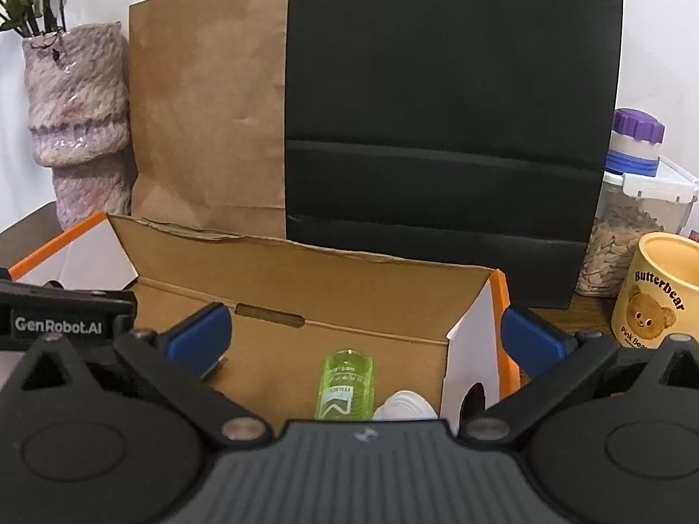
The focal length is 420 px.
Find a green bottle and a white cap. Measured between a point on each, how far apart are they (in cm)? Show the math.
Green bottle: at (345, 384), depth ≈ 21.7 cm
White cap: at (403, 404), depth ≈ 20.7 cm
Gap in the image plane ≈ 3.3 cm
Depth gap = 21.7 − 20.7 = 1.0 cm
Total distance = √(gap in the image plane² + depth gap²) = √(3.3² + 1.0²) = 3.4 cm
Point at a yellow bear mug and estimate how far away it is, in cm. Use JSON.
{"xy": [667, 302], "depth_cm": 24.1}
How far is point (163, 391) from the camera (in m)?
0.063
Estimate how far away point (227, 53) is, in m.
0.350
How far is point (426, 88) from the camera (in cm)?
29.1
